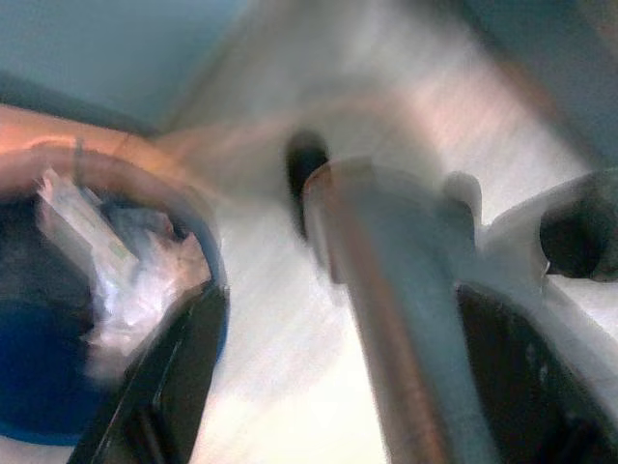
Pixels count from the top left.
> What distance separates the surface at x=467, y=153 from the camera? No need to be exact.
0.61 m
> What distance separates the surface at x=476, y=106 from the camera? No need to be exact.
0.61 m
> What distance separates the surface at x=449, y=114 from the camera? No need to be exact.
0.61 m
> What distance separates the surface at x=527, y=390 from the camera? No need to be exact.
0.08 m
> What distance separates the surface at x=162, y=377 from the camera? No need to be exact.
0.07 m
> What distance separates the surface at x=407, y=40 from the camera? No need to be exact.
0.59 m
